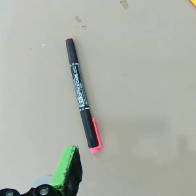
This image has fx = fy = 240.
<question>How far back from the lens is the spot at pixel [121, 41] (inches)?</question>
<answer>10.2 inches</answer>
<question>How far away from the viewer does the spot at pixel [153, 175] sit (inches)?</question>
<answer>9.4 inches</answer>
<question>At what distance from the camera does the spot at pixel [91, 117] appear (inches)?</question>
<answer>10.4 inches</answer>
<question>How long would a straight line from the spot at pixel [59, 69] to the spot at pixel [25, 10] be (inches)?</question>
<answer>4.1 inches</answer>
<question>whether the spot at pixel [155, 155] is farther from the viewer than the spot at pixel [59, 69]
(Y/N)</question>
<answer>N</answer>
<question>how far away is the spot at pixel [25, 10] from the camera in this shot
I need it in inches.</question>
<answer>12.0 inches</answer>
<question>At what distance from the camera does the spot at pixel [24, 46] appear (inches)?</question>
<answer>11.8 inches</answer>
